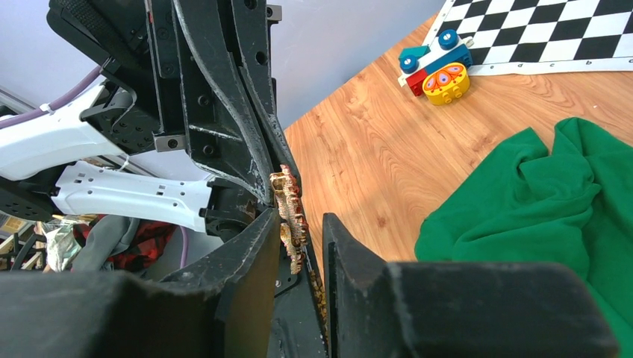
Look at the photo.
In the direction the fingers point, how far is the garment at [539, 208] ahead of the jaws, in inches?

3.2 in.

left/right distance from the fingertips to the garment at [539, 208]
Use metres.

Right by 0.209 m.

